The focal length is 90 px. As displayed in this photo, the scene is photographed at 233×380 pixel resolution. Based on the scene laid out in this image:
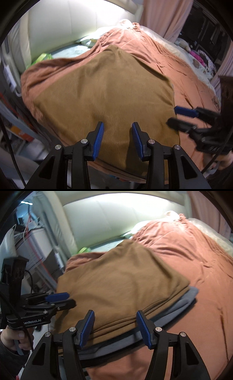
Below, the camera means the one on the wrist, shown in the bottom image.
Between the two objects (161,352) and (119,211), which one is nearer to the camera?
(161,352)

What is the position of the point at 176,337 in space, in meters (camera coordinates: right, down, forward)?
(0.056, 0.045, 0.063)

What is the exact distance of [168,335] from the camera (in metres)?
0.06

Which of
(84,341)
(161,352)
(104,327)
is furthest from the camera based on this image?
(104,327)

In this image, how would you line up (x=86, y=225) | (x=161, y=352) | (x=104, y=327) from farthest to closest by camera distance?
(x=86, y=225)
(x=104, y=327)
(x=161, y=352)

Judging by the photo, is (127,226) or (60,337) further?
(127,226)

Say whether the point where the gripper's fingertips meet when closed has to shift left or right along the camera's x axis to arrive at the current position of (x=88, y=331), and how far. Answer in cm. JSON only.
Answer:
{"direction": "left", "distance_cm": 2.8}

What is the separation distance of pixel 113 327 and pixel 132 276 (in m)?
0.10

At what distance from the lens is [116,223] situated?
569 millimetres

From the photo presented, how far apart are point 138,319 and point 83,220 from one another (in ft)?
2.18

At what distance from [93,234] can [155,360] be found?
685mm

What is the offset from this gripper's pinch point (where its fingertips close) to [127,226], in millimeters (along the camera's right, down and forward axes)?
(96, -520, 482)

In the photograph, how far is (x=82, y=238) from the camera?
0.55 metres

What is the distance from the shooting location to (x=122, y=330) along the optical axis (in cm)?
11.5

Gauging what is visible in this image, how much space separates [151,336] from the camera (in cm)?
6.6

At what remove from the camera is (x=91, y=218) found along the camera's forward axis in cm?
48.6

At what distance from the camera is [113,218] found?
21.38 inches

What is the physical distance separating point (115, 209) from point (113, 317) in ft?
2.44

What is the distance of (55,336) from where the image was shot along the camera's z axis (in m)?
0.06

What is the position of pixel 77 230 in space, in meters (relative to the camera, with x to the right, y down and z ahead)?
(-0.251, -0.394, 0.501)

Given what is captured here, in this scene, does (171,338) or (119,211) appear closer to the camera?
(171,338)

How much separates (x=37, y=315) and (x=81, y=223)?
0.62m

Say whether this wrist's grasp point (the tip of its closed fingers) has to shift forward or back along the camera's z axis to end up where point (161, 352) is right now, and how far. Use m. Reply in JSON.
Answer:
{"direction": "back", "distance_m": 0.082}

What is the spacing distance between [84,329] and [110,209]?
747 millimetres

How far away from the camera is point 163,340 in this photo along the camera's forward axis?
58 mm

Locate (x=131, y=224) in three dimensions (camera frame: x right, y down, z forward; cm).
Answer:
(13.5, -51.5, 61.5)

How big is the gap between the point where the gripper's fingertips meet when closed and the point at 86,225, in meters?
0.62
